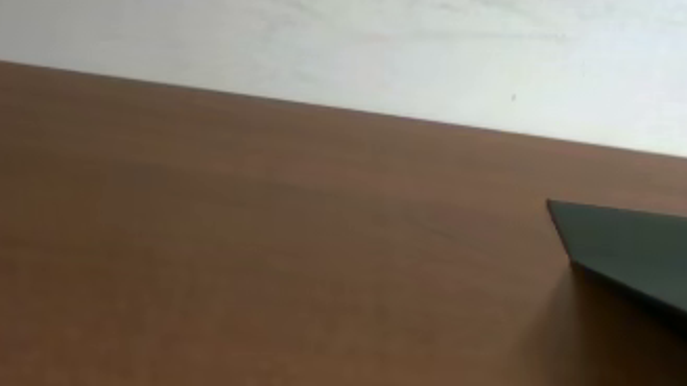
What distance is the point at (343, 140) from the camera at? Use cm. 57.1 centimetres
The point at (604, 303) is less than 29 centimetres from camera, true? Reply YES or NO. NO
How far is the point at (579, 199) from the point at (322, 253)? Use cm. 23.3 centimetres
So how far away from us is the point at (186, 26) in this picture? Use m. 0.600 metres
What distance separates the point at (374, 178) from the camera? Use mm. 523 millimetres
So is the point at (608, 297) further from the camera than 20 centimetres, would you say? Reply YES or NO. YES
